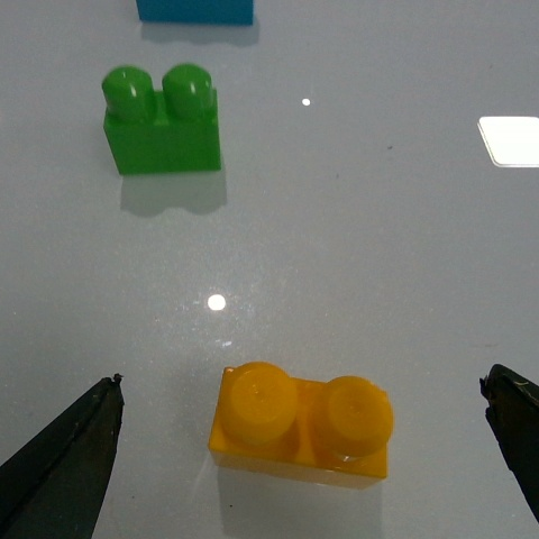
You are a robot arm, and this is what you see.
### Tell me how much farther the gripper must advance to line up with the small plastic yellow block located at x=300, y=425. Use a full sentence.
In the gripper's forward direction, the gap from the tips to the small plastic yellow block located at x=300, y=425 measures 3.2 cm.

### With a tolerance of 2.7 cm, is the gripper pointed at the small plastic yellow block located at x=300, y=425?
no

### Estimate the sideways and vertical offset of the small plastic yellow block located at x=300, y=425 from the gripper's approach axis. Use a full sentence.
The in-plane displacement from the gripper axis to the small plastic yellow block located at x=300, y=425 amounts to 0.8 cm right and 5.4 cm down.

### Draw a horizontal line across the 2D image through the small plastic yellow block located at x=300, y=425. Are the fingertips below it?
No.

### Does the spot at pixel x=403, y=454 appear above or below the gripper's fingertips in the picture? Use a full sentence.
The spot at pixel x=403, y=454 appears below the gripper's fingertips in the picture.

